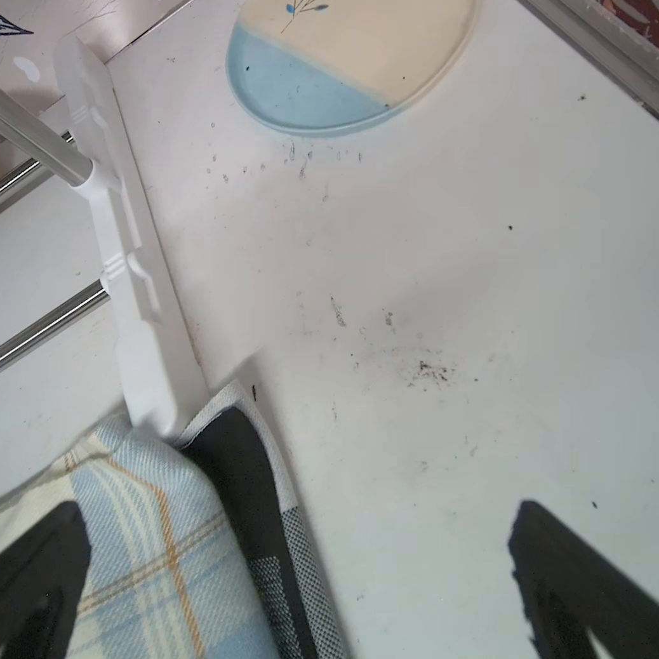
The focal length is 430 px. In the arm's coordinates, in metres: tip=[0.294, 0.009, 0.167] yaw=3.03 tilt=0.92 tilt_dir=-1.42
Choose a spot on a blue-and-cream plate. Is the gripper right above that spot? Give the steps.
Blue-and-cream plate: at (351, 23)
Where the gripper would land: (392, 498)
Offset right in the image ≈ -0.005 m
Offset up in the image ≈ 0.328 m
Image right, in the arm's axes = (cos(yaw), sin(yaw)) = (cos(3.03), sin(3.03)) = (-0.994, 0.111)
Image up, in the arm's axes = (-sin(yaw), cos(yaw)) = (-0.111, -0.994)
Move = offset right × image right + offset up × image up = -0.005 × (-0.994, 0.111) + 0.328 × (-0.111, -0.994) = (-0.031, -0.327) m
Goal = tip + move = (0.294, 0.009) + (-0.031, -0.327) = (0.263, -0.318) m
Length of the move = √((-0.031)² + (-0.327)²) = 0.328 m
Lined up (within 0.02 m)? 0.328 ≥ 0.02, so no
